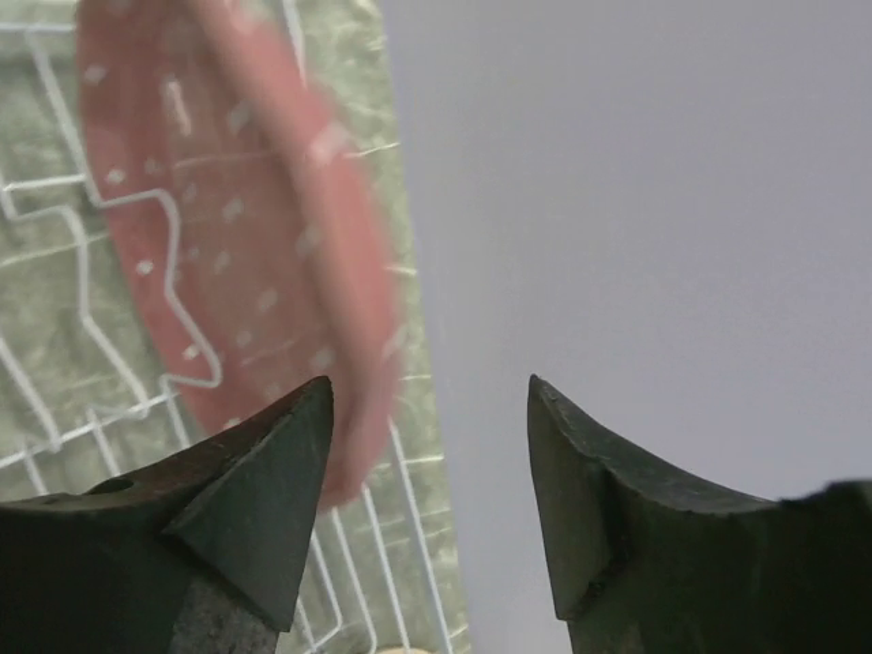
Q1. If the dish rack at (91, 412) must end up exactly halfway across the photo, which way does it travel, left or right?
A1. Right.

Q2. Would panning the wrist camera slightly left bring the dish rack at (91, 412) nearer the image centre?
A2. Yes.

